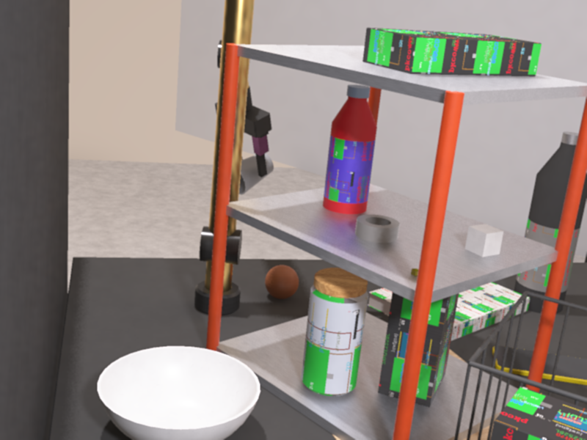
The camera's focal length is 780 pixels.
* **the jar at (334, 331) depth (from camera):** 971 millimetres
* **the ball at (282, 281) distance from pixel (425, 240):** 531 millimetres
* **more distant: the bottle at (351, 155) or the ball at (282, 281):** the ball
